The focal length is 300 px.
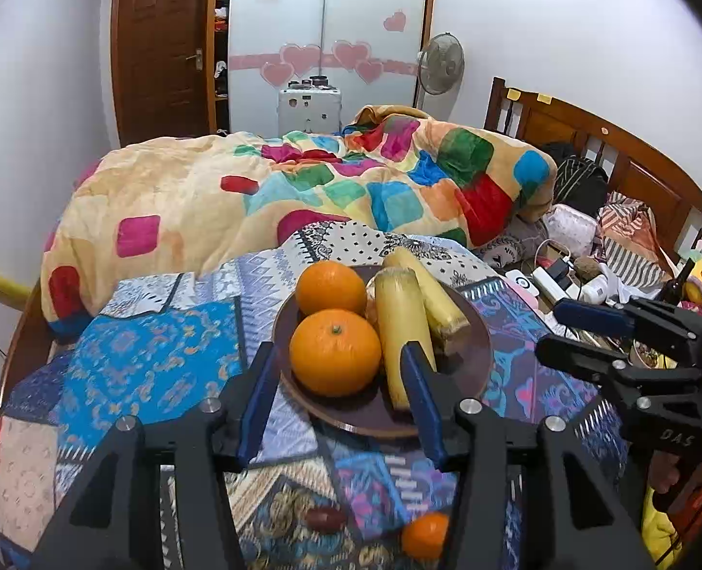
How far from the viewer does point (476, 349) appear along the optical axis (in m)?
0.249

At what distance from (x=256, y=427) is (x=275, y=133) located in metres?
2.071

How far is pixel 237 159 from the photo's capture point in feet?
2.207

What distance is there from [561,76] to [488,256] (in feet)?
3.817

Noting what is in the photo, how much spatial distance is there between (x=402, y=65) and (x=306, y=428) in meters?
2.323

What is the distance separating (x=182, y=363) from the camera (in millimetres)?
234

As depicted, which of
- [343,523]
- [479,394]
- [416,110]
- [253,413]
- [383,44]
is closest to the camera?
[253,413]

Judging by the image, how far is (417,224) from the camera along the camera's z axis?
571mm

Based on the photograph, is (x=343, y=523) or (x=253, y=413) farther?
(x=343, y=523)

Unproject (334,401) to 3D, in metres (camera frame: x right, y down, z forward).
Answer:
(-0.012, 0.087, 0.212)

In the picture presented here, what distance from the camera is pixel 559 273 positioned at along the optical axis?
61.9cm

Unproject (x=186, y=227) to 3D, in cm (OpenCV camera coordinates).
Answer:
(-28.2, -9.7, 45.0)

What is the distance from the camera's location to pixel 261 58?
56.35 inches

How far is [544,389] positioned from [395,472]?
16.6 centimetres

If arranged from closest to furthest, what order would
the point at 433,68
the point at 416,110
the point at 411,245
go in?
the point at 411,245, the point at 416,110, the point at 433,68

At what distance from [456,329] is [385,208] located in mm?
416

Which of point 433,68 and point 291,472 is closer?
point 291,472

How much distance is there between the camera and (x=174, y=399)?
206mm

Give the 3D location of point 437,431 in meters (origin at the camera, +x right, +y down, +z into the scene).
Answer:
(0.024, 0.040, 0.072)

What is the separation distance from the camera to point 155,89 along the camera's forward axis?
5.347ft

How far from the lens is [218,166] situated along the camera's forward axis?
0.631 metres

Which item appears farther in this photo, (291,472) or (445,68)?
(445,68)

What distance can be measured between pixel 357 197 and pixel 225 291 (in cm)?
31.3
